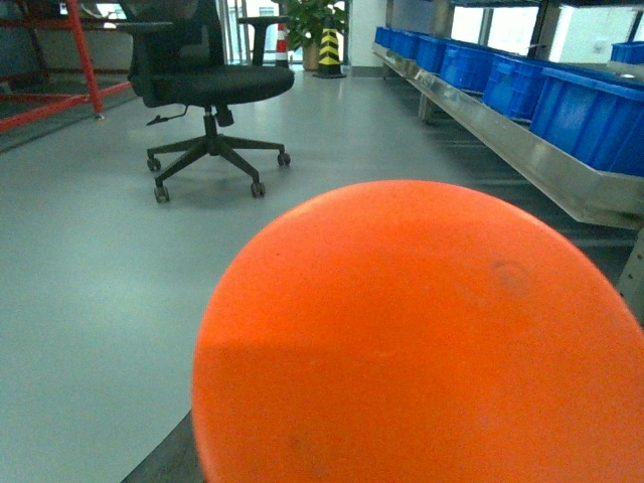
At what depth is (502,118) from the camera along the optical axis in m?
1.201

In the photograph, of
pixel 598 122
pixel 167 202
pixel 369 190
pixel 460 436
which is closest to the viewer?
pixel 460 436

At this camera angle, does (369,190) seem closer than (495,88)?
Yes

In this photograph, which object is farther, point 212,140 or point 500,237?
point 212,140

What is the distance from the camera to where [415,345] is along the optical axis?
71mm

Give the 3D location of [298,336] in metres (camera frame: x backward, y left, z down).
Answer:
(-0.074, 0.006, 0.016)

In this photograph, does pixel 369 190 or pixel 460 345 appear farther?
pixel 369 190

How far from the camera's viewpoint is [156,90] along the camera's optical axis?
143.3cm

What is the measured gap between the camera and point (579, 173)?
0.841m

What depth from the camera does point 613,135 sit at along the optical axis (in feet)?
2.662

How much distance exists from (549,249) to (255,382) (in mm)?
64

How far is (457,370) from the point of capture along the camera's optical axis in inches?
2.72

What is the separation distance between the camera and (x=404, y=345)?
0.072m

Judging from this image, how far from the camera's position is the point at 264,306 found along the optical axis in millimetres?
78

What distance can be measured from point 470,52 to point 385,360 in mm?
1808

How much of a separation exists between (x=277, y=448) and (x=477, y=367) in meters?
0.036

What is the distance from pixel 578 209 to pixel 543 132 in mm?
293

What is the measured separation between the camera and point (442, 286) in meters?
0.076

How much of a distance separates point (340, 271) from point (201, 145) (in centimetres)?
177.0

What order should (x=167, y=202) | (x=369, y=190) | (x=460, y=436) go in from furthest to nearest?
(x=167, y=202)
(x=369, y=190)
(x=460, y=436)

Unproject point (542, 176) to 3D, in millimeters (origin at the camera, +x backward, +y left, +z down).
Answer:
(-976, -520, -180)

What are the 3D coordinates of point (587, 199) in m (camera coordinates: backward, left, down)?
(-0.820, -0.528, -0.104)
